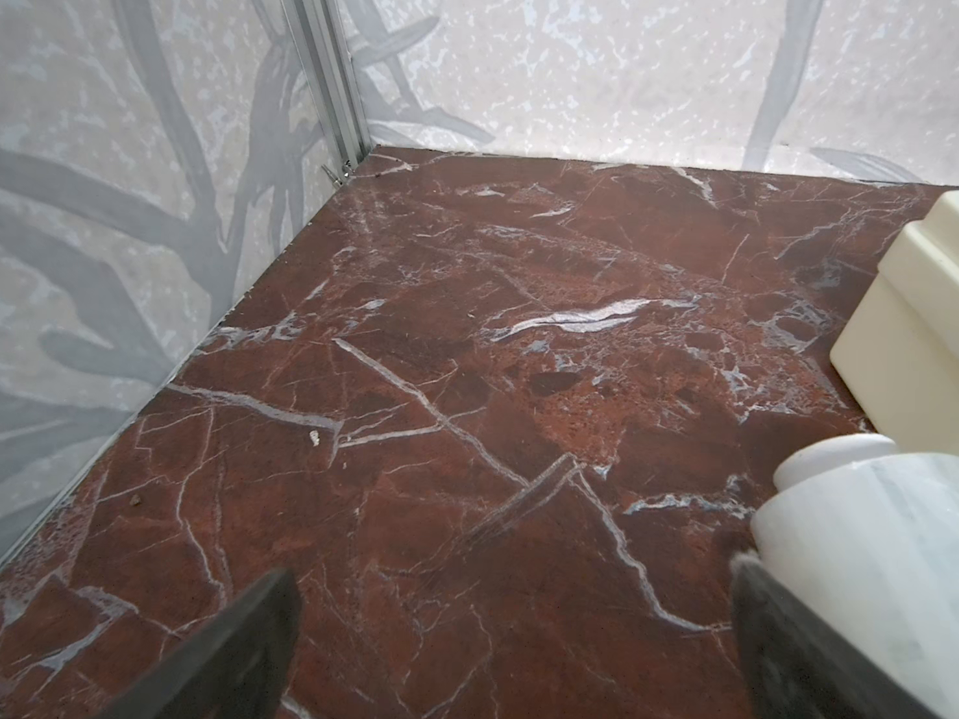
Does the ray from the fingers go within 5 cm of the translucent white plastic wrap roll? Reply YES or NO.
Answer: NO
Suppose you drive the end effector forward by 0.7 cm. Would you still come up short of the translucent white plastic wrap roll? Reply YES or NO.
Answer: YES
